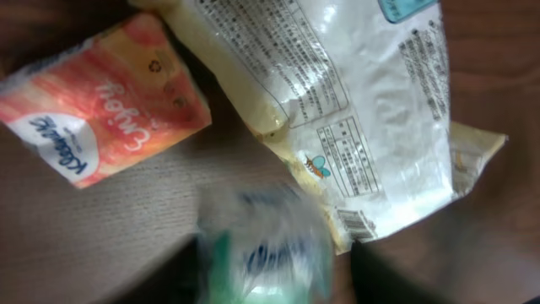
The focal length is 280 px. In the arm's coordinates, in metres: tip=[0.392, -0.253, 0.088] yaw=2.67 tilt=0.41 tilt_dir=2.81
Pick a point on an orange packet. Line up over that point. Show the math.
Orange packet: pixel (104, 104)
Spot straight below the gripper: (211, 152)
Offset right in the image ≈ -0.049 m
Offset up in the image ≈ 0.043 m
Image right, in the arm's axes = (cos(yaw), sin(yaw)) = (cos(2.67), sin(2.67)) = (-0.891, 0.454)
Image up, in the arm's axes = (-sin(yaw), cos(yaw)) = (-0.454, -0.891)
Move = offset right * image right + offset up * image up = -0.049 * (-0.891, 0.454) + 0.043 * (-0.454, -0.891) = (0.024, -0.061) m
New position = tip + move = (0.392, -0.253) + (0.024, -0.061) = (0.416, -0.314) m
Length of the move = sqrt(0.024^2 + (-0.061)^2) = 0.066 m
Lined up before moving (within 0.02 m)? 0.066 >= 0.02, so no
